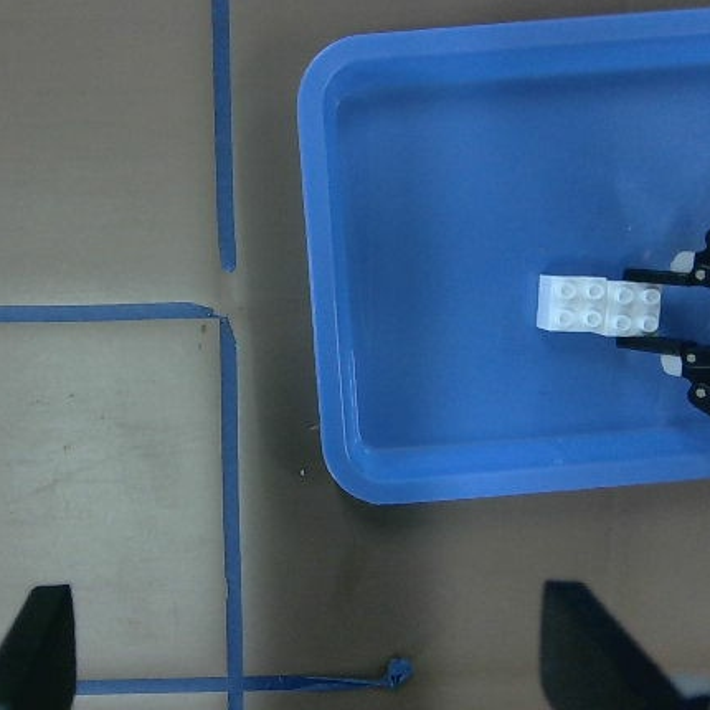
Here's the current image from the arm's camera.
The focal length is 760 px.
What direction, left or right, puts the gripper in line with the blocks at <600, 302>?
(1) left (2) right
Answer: 2
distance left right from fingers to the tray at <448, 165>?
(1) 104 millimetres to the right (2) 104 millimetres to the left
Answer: 1
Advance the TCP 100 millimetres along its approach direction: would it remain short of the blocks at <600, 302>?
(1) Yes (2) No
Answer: 1
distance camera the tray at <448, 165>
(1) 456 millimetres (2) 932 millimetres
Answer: 1
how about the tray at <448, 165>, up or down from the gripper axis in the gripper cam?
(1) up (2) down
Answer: 1
